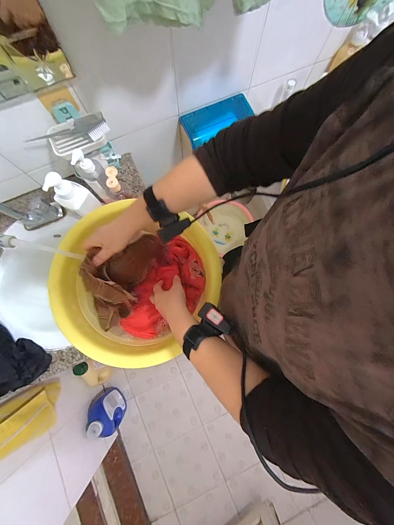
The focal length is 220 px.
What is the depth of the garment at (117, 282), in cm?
51.0
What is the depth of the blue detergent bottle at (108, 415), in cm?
111.6
